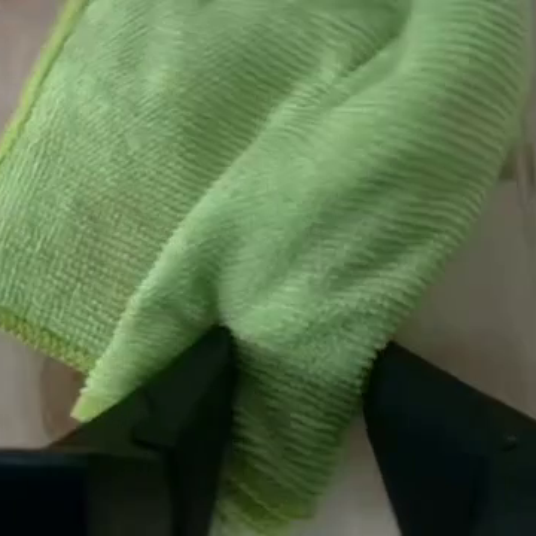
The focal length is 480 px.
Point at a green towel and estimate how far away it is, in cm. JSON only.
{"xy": [235, 177], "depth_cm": 9.7}
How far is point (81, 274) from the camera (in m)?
0.10
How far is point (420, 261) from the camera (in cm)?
9.0
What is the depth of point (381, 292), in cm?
9.0
